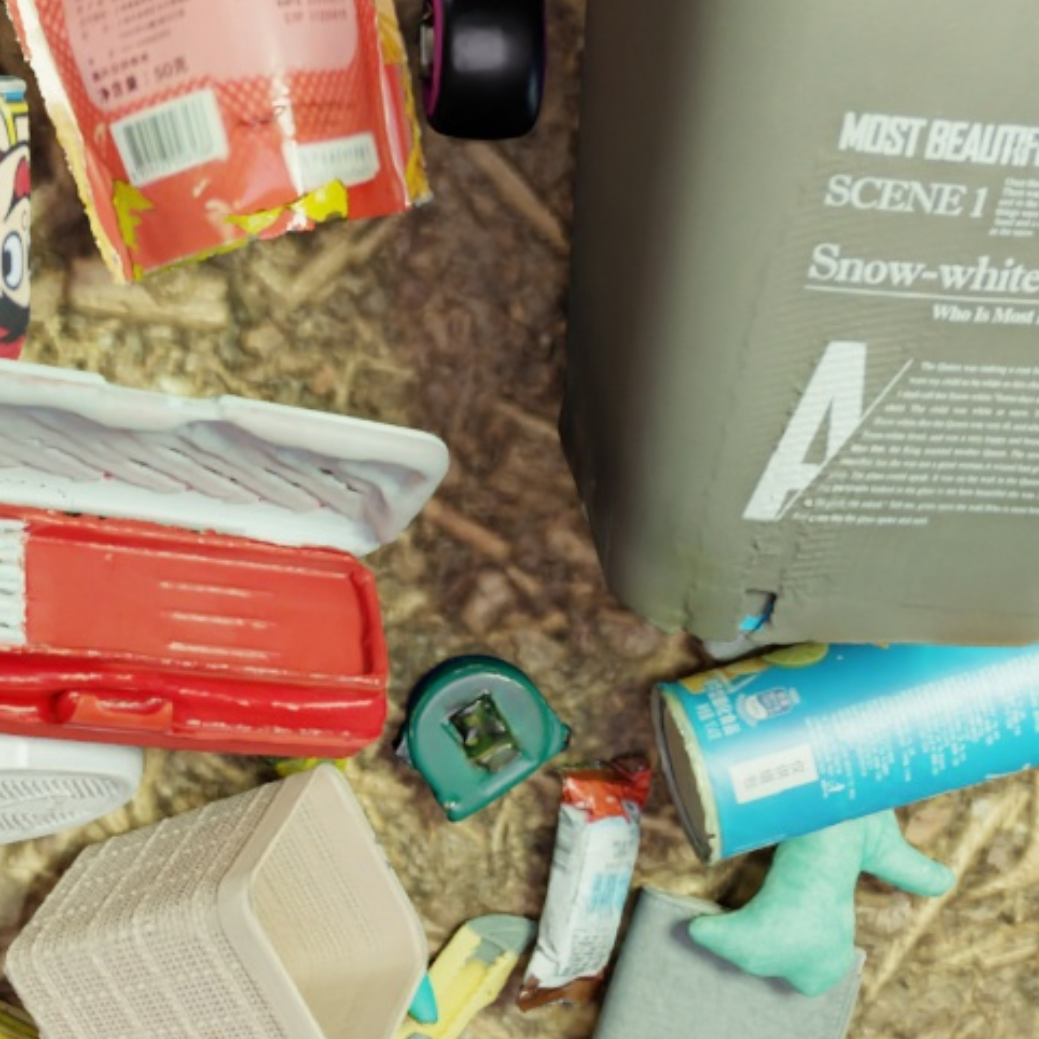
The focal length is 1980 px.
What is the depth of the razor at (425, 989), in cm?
73.7
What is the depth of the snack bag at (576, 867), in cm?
75.2
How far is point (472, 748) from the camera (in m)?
0.714
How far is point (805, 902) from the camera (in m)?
0.740
